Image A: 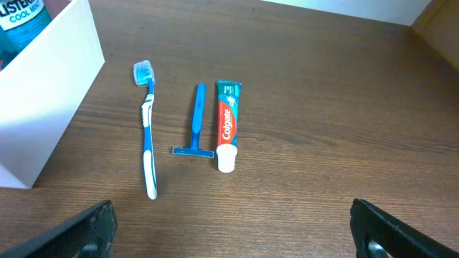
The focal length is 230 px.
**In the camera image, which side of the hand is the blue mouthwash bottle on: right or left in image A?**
left

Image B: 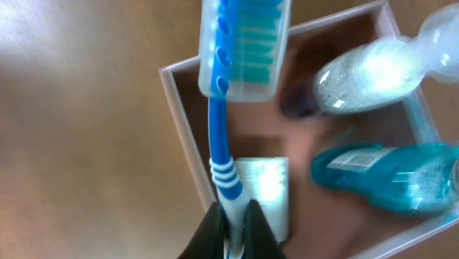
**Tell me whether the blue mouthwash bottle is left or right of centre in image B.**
right

